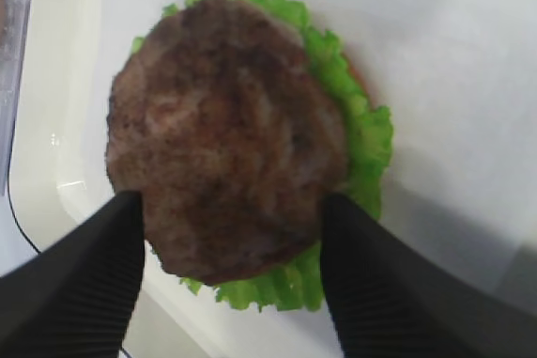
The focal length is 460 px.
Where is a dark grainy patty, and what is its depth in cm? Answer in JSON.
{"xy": [227, 136], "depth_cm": 13.2}
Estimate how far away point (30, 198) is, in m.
0.268
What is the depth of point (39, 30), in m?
0.236
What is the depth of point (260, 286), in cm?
16.1
